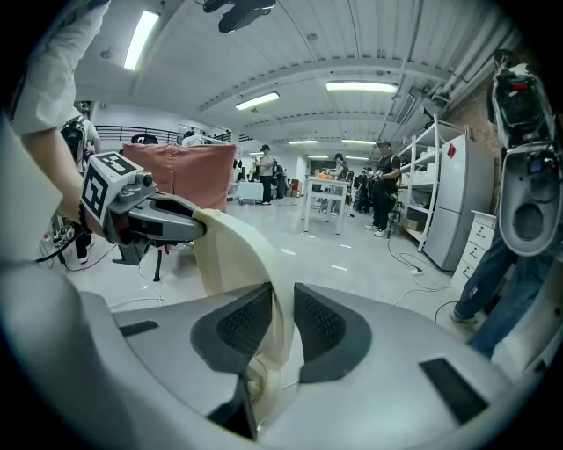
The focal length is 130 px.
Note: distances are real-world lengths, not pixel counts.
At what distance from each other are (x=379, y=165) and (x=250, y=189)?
3.152 meters

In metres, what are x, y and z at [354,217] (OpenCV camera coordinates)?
(1.856, -0.051, 3.333)

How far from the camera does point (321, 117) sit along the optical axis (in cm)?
330.9

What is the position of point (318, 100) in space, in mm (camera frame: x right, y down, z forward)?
(864, -3031, 2655)

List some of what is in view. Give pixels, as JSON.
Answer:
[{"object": "fridge", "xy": [456, 206]}]

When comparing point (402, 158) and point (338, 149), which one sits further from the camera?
point (338, 149)

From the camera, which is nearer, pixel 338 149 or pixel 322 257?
pixel 322 257

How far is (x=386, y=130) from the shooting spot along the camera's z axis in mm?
3186

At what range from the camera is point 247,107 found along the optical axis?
308.7cm

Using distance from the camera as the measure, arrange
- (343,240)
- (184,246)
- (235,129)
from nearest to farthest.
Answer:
(184,246) → (343,240) → (235,129)

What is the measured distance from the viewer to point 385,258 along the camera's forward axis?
1.276 meters

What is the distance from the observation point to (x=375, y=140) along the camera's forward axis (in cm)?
412.9

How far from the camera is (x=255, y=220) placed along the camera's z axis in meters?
2.418

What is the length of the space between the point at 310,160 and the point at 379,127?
2.738 metres

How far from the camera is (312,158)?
4825 mm

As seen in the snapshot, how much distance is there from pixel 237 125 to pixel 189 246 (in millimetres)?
4893

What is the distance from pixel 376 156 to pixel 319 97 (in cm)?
350.7

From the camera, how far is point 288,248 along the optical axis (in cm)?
146.0
